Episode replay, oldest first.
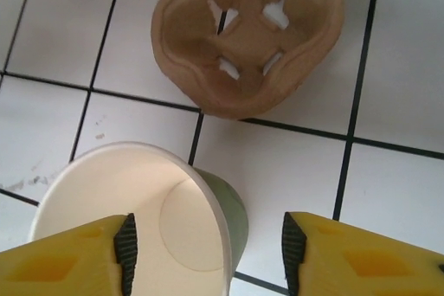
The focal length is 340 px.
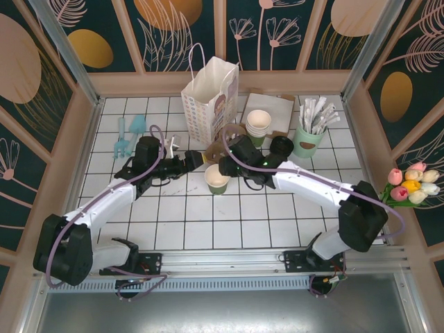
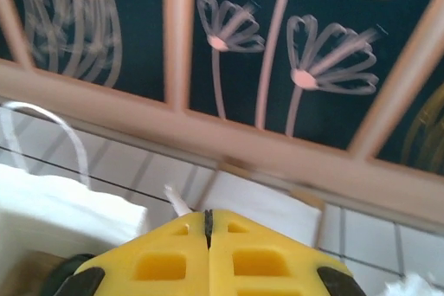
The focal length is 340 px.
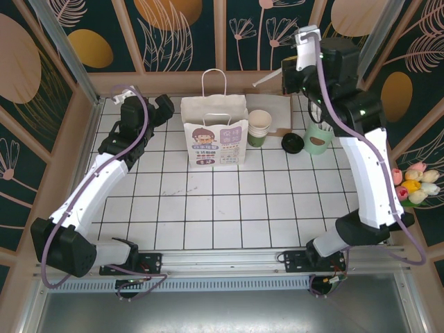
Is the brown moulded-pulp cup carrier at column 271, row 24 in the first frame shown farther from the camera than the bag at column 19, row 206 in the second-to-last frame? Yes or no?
No
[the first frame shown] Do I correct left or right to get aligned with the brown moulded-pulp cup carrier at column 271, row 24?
Right
